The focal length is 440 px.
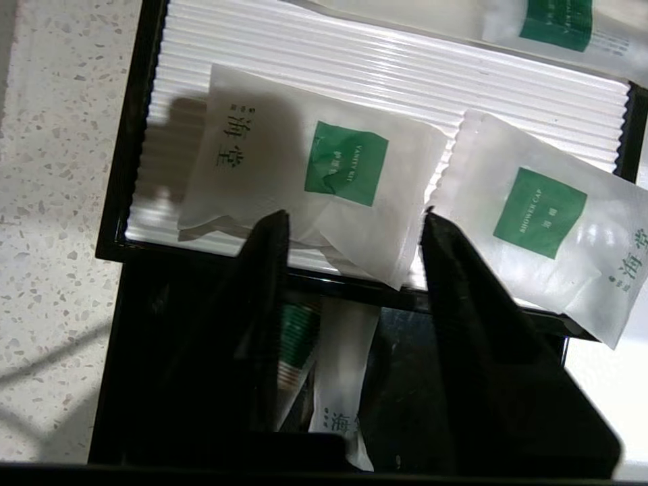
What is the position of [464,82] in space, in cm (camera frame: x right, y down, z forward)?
(6.1, -7.0, 19.1)

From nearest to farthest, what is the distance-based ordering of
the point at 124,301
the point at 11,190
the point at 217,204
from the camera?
1. the point at 217,204
2. the point at 124,301
3. the point at 11,190

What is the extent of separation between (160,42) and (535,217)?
168mm

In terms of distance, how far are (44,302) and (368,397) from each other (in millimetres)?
176

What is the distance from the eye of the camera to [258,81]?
173 mm

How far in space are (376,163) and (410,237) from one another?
0.03 meters

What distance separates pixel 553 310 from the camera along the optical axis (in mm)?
189

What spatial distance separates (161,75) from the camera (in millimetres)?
173

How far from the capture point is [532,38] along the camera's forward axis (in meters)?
0.18

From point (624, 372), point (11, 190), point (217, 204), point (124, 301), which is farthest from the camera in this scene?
point (624, 372)

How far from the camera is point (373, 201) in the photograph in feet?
0.59

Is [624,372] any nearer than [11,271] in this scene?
No

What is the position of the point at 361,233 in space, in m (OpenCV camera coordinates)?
(0.015, -0.004, 0.181)

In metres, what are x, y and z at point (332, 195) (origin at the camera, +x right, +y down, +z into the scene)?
(0.003, -0.019, 0.178)

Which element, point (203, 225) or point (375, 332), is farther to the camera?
point (375, 332)

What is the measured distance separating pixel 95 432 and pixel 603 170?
25.6cm

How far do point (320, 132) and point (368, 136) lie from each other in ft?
0.07

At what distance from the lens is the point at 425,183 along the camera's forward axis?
187 millimetres

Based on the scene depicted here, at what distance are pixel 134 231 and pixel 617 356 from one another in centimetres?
45.2

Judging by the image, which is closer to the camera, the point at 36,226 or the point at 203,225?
the point at 203,225

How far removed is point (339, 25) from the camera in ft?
0.61

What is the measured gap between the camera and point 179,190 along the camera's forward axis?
174 mm

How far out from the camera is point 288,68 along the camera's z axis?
0.601ft
